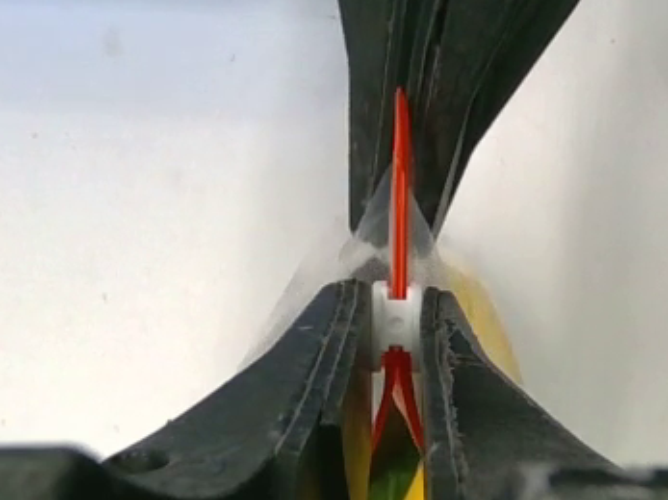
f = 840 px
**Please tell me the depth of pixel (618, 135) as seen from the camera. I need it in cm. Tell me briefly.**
In camera coordinates, pixel (618, 135) has a depth of 43.4 cm.

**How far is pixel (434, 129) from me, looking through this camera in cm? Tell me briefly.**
Pixel (434, 129) appears at a camera distance of 16.2 cm.

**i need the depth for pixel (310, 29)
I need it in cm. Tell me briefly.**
Pixel (310, 29) lies at roughly 49.7 cm from the camera.

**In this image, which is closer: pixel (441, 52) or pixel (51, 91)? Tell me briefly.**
The nearer to the camera, of pixel (441, 52) and pixel (51, 91), is pixel (441, 52).

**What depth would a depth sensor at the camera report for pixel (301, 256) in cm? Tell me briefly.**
The distance between the lens and pixel (301, 256) is 45.4 cm.

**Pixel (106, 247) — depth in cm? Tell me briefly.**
Pixel (106, 247) appears at a camera distance of 48.2 cm.

